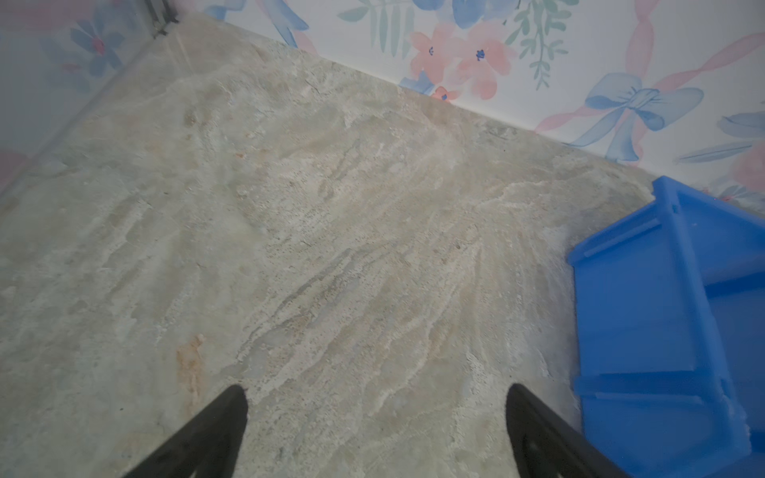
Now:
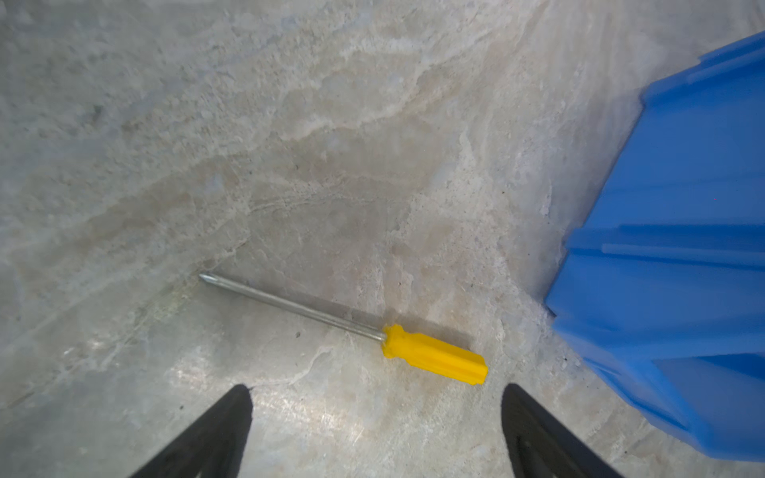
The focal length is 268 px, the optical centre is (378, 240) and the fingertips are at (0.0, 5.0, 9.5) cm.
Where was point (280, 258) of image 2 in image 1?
out of view
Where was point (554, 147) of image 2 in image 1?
[529, 326]
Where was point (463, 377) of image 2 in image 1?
out of view
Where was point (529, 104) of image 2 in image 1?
[498, 310]
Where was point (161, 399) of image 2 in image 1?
out of view
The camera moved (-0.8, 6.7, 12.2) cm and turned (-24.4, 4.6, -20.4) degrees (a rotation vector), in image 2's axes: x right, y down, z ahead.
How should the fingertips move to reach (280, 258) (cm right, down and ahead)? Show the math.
Same point in image 1: out of view, so can't triangulate
Estimated depth ≈ 13.5 cm
Right of the camera = (x - centre x) · depth / focal length = (280 - 378) · 13.5 / 268 = -4.9 cm
Down from the camera = (y - centre y) · depth / focal length = (258 - 240) · 13.5 / 268 = 0.9 cm
From the fingertips = (right, down, depth) - fingertips = (-4.9, 0.9, 13.5) - (0.0, 5.0, 9.5) = (-4.9, -4.1, 4.0) cm
If I closed now, would that point be between the fingertips? no
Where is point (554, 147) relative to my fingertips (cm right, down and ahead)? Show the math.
Same point in image 1: (529, 326)
Lens distortion: small, but non-square pixels can throw off triangulation
Estimated depth ≈ 19.0 cm
Right of the camera ≈ 12.5 cm
Down from the camera ≈ -6.2 cm
From the fingertips = (right, down, depth) - fingertips = (12.5, -6.2, 19.0) - (0.0, 5.0, 9.5) = (12.5, -11.2, 9.5) cm
If I closed now, would that point be between the fingertips? no
